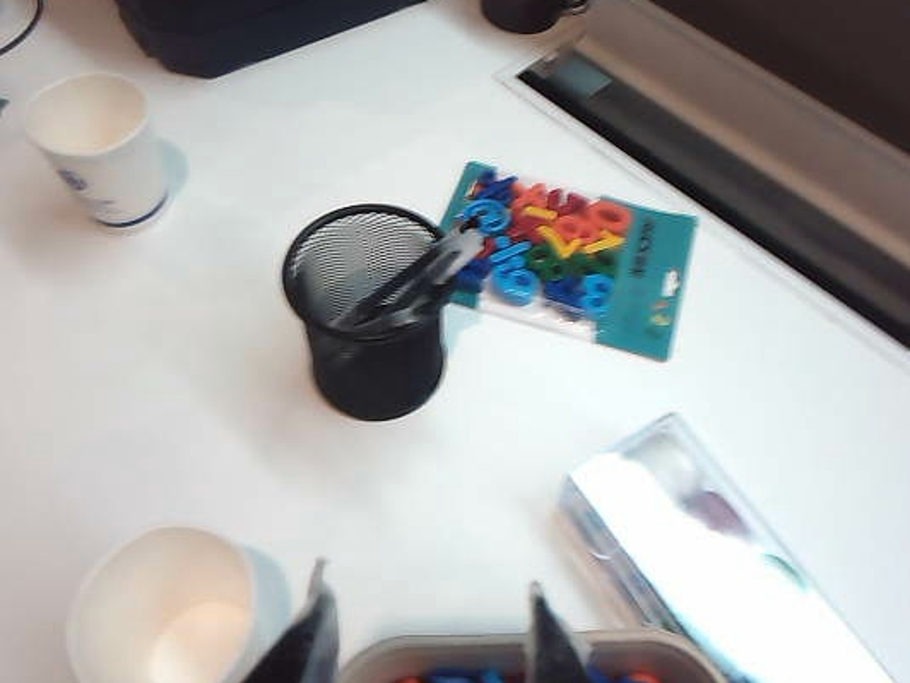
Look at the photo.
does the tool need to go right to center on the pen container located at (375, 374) no
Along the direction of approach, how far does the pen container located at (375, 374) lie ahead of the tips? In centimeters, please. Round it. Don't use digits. twenty-eight centimetres
